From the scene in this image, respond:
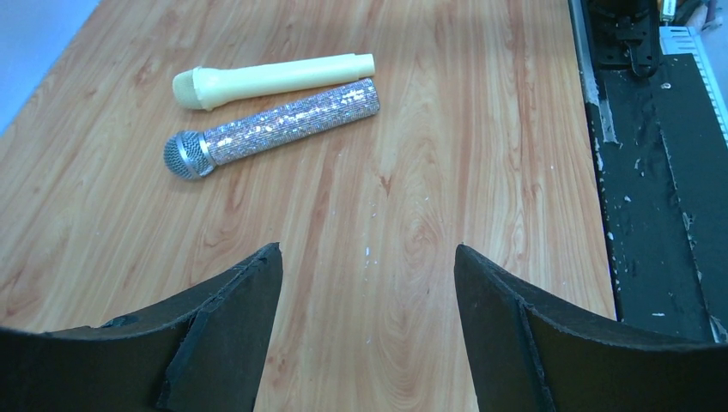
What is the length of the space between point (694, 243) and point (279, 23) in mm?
535

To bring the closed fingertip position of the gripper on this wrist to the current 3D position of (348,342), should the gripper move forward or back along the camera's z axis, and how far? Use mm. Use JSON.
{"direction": "forward", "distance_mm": 162}

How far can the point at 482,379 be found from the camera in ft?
0.37

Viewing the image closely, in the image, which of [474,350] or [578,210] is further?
[578,210]

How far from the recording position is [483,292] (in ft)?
0.37

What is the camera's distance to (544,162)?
37.1cm

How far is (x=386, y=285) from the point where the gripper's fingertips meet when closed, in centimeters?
18.8

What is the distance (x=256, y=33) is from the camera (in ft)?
1.68

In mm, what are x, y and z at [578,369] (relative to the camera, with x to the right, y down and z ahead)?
(36, 27, 63)

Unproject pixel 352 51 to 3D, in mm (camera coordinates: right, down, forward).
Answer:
(-23, -202, 474)

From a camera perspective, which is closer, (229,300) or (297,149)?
(229,300)

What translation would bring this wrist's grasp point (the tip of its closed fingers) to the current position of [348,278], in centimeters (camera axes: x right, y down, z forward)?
(-1.8, 4.5, 18.7)

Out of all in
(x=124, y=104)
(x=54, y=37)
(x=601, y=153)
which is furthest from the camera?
(x=54, y=37)

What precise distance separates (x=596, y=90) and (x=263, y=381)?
17.46 inches

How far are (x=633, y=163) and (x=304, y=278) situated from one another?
334mm

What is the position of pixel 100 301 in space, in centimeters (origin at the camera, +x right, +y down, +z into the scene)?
(-25.9, 8.8, 35.1)

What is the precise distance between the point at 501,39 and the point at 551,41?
0.192ft

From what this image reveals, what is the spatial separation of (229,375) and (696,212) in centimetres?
40.0

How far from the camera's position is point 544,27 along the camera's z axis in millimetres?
459

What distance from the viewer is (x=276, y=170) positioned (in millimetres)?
400

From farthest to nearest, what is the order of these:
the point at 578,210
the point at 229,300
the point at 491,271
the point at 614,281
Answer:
the point at 578,210 > the point at 614,281 > the point at 491,271 > the point at 229,300

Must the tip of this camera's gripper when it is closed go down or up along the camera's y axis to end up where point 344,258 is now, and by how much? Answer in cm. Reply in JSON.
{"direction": "down", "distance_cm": 2.8}

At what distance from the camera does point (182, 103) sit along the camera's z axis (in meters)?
0.43

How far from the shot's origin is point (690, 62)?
0.40 metres

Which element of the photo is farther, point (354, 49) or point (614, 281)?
point (354, 49)

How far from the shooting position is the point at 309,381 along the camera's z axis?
30.0cm

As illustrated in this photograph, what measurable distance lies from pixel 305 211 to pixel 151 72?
0.32 metres
